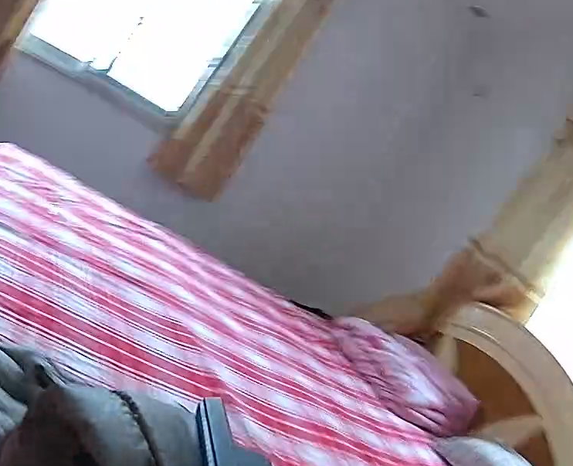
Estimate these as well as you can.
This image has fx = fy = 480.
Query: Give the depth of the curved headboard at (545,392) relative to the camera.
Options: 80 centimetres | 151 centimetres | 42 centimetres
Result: 151 centimetres
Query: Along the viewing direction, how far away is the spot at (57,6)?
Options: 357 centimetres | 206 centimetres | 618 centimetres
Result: 206 centimetres
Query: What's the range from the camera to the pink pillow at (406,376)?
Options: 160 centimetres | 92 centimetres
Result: 160 centimetres
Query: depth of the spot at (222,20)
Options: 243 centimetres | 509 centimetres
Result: 243 centimetres
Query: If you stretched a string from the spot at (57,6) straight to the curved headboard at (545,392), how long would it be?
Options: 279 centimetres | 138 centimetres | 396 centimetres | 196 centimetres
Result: 279 centimetres
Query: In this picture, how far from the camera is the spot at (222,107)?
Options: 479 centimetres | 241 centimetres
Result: 241 centimetres
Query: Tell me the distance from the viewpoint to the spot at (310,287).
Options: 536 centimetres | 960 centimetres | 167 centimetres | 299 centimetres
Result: 299 centimetres
